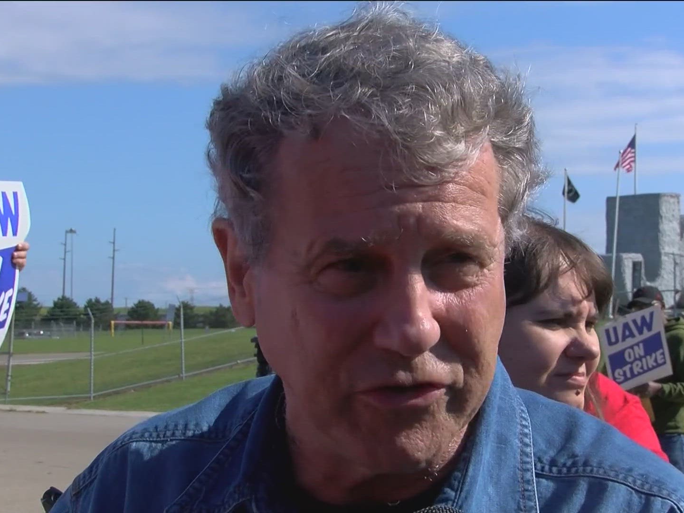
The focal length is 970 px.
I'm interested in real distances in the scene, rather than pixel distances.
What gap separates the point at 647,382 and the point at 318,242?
437cm

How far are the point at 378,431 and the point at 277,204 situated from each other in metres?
0.40

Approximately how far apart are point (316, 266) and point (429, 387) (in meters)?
0.26

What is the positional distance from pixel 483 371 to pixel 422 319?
0.18 m

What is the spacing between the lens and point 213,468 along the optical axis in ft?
5.98

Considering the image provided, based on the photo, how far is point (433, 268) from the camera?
149 centimetres

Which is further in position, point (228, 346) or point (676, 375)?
point (228, 346)

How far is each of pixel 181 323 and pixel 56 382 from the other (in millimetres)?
4659

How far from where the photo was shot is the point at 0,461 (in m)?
10.3

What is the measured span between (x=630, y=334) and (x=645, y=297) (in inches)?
62.1

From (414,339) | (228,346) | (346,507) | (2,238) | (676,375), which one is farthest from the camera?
(228,346)

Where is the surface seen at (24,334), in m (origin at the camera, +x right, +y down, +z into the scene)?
(-11.00, 2.69, 33.64)

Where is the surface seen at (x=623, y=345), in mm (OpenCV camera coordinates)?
(1529, 483, 5248)

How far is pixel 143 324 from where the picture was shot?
5736cm

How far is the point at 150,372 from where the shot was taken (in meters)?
21.2

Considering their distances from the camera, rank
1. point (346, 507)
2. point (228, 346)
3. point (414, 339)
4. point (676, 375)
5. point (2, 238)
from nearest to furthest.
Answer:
point (414, 339)
point (346, 507)
point (2, 238)
point (676, 375)
point (228, 346)

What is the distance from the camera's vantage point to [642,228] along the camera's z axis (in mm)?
45195

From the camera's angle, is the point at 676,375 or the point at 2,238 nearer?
the point at 2,238

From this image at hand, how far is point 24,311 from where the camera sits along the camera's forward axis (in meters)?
25.2

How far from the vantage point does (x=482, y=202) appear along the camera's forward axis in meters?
1.56

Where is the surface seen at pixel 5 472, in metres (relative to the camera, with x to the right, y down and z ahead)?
(-3.33, 2.14, 9.61)

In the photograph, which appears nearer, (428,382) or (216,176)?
(428,382)

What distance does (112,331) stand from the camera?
47.5 meters
